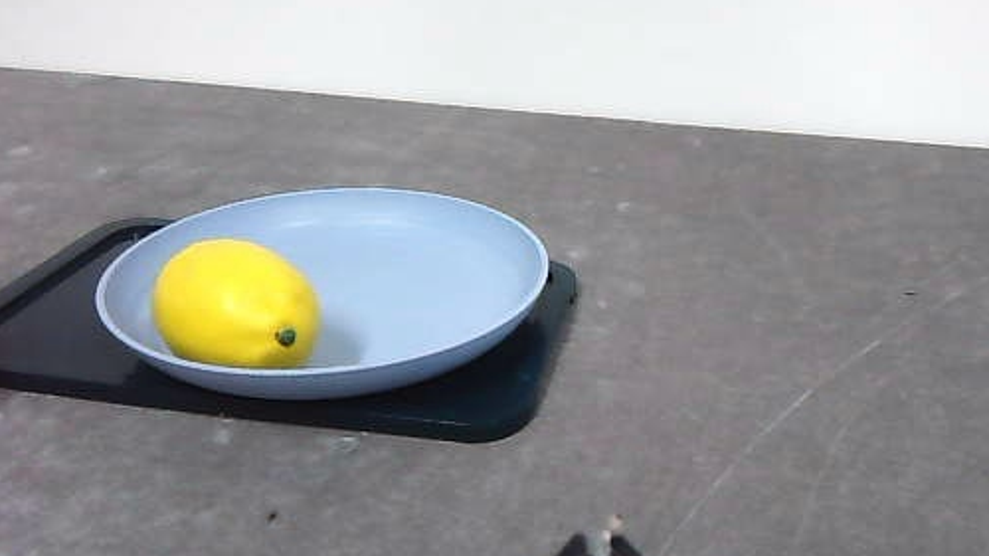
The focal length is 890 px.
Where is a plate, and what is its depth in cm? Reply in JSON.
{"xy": [426, 278], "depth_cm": 45.5}
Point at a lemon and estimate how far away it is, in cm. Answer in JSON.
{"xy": [232, 303], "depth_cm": 34.0}
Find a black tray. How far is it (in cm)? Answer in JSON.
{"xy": [38, 337], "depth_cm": 40.2}
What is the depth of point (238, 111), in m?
0.708
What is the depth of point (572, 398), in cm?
39.1
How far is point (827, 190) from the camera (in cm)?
62.0
